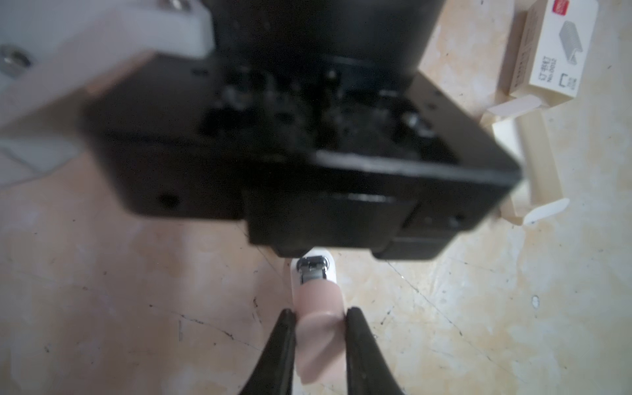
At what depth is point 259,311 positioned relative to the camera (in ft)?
0.471

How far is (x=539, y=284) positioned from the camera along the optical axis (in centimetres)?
14.6

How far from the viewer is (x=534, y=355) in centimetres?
14.6

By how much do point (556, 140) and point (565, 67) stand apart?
1.62 inches

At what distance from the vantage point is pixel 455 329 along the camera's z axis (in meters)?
0.145

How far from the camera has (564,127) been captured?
0.478ft

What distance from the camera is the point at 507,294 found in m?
0.146

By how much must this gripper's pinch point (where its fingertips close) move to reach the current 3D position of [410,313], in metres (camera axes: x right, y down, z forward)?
(0.059, 0.021, 0.051)

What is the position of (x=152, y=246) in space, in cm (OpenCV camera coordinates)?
(-10.7, 3.1, 14.3)

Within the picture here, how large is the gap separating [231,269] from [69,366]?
11.8cm

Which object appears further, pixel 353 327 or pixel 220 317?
pixel 220 317

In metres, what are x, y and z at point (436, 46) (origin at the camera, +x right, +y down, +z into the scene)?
(0.075, -0.089, 0.145)

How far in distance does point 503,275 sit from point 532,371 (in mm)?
63

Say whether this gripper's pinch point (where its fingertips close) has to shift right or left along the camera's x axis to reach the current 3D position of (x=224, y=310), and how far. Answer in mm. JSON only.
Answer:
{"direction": "left", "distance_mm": 61}

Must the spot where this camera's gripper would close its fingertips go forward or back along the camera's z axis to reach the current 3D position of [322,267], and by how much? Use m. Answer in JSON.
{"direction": "forward", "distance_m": 0.022}

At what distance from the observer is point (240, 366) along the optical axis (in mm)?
144

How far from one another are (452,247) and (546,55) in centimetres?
11.8

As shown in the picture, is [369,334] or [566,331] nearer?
[369,334]

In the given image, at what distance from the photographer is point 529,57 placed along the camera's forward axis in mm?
133

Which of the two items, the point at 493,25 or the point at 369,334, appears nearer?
the point at 369,334

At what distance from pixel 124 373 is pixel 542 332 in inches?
10.70

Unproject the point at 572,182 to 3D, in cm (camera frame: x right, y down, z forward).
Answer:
(16.5, -0.7, 14.6)

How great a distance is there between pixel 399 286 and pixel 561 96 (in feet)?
0.469

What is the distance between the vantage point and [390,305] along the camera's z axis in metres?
0.145

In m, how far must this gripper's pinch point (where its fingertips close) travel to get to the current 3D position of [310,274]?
0.023
